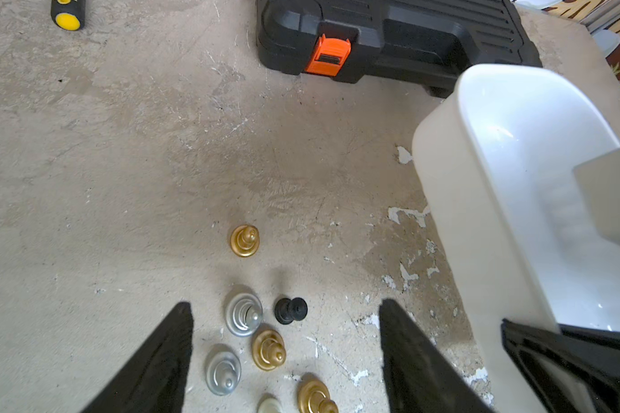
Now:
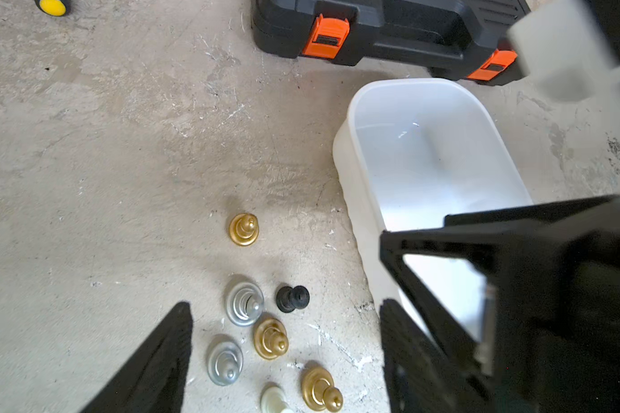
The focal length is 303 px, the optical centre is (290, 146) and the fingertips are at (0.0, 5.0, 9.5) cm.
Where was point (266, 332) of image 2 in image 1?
[264, 343]
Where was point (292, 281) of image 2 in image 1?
[290, 293]
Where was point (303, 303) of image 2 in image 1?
[301, 315]
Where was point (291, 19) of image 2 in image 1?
[294, 38]
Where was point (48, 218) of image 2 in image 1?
[56, 225]
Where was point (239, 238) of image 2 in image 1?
[239, 249]
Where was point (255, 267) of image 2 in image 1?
[254, 279]
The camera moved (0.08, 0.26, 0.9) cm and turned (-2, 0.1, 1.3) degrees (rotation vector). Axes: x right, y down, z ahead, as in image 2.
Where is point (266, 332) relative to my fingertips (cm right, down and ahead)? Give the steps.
Match in image 1: (264, 343)
Lens distortion: small
Corrected for the turn = (264, 343) rotated by (2, -0.1, -1.3) degrees = (268, 329)
Disparity in y = 329 - 332 = -3 px, too small to triangulate
Estimated depth: about 22.6 cm
Right of the camera: about -1.8 cm
Down from the camera: about 13.0 cm
From the fingertips = (right, down, depth) - fingertips = (-1.8, 13.0, 22.6) - (0.0, 5.0, 9.5) = (-1.8, 8.0, 13.1) cm
If I closed now, would that point be between the fingertips? no
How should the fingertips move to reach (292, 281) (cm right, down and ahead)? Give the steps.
Match in image 1: (290, 293)
Lens distortion: small
Corrected for the turn = (290, 293) rotated by (2, -0.1, -1.3) degrees = (293, 280)
Disparity in x = 293 - 292 = 1 px, too small to triangulate
Estimated depth: about 25.6 cm
Right of the camera: about 0.2 cm
Down from the camera: about 10.7 cm
From the fingertips = (right, down, depth) - fingertips = (0.2, 10.7, 25.6) - (0.0, 5.0, 9.5) = (0.2, 5.7, 16.1) cm
If I closed now, would that point be between the fingertips? no
